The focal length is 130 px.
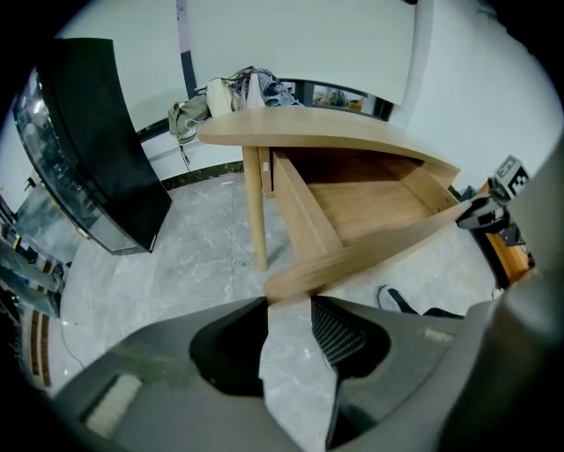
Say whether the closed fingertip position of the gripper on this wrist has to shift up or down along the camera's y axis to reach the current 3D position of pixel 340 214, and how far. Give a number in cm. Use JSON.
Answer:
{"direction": "up", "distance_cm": 7.6}

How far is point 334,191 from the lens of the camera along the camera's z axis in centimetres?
23.2

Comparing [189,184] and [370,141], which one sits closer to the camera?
[370,141]

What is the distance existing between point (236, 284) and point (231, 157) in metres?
0.775

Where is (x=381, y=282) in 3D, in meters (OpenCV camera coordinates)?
(0.391, 0.223, 0.450)

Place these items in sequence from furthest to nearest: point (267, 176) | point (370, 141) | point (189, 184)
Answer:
point (189, 184)
point (267, 176)
point (370, 141)

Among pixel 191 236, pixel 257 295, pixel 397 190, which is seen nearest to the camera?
pixel 397 190

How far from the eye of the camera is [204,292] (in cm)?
42.3

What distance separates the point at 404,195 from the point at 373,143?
182mm

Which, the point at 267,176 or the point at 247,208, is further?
the point at 247,208

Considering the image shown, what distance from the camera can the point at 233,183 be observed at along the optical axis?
32.82 inches

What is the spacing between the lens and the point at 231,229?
23.60 inches

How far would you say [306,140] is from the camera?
14.0 cm

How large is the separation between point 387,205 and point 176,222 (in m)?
0.896

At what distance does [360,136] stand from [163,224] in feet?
3.074

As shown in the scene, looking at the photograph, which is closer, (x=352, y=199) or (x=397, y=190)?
(x=352, y=199)

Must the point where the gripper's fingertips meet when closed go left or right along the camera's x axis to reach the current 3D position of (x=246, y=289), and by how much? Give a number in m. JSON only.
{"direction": "left", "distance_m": 0.148}

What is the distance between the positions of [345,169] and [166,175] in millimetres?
1108

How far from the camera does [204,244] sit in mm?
548

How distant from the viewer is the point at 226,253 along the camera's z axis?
1.721ft

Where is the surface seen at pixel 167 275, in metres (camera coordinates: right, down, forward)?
(-0.505, 0.206, 0.444)

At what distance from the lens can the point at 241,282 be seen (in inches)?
17.94

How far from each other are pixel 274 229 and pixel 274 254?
129 millimetres

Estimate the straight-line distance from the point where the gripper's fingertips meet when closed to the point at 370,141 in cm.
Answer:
21.0

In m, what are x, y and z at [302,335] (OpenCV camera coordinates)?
(0.056, 0.342, 0.356)

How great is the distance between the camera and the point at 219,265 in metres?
0.493

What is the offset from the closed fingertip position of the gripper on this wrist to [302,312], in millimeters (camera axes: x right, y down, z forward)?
(51, 227, 289)
